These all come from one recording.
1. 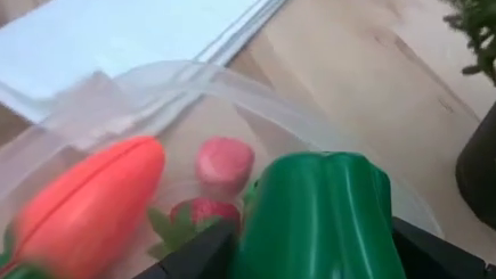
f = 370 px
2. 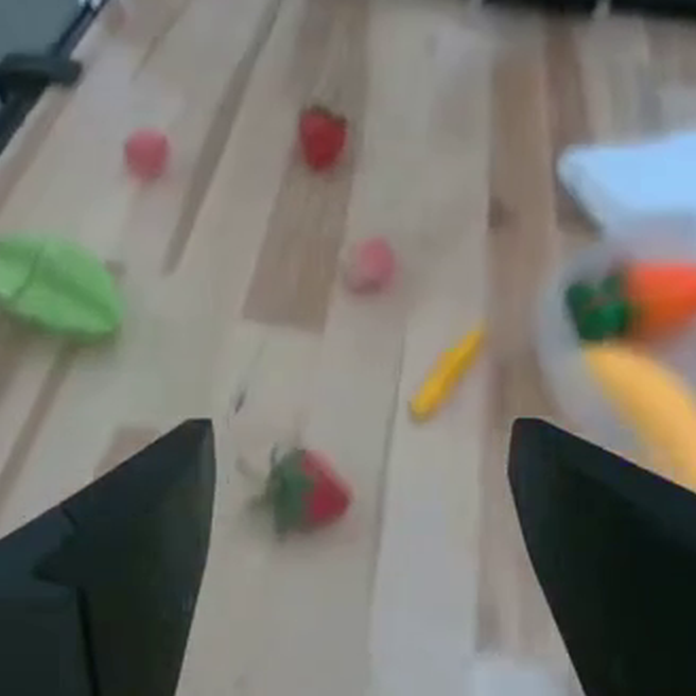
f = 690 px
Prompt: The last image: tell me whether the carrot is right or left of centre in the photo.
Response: right

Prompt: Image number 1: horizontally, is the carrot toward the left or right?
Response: left

